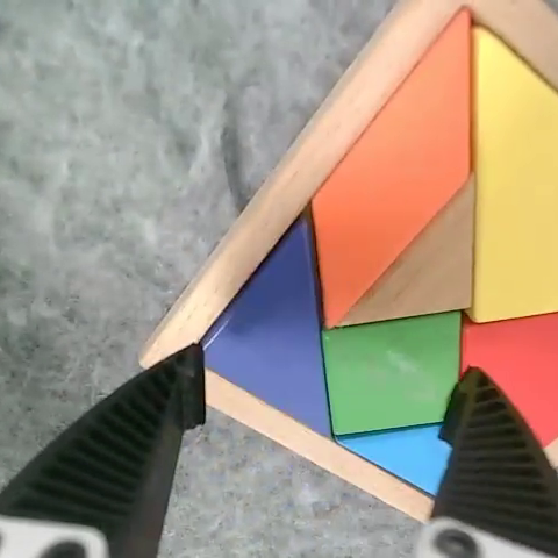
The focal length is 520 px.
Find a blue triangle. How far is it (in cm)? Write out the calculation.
Pixel: (262, 345)
Opposite edges: (205, 337), (320, 326)
Span in the image = sqrt((320 - 205)**2 + (337 - 326)**2) = 116 px
Actual span ~ 3.1 cm
Depth = focal length * actual span / span in the image = 520 * 3.1 / 116 = 13.9 cm
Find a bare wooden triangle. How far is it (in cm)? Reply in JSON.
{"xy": [429, 279], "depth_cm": 12.9}
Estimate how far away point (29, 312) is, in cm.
14.4
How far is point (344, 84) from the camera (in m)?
0.113
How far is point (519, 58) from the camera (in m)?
0.109
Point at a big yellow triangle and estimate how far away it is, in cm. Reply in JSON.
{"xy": [541, 156], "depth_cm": 11.7}
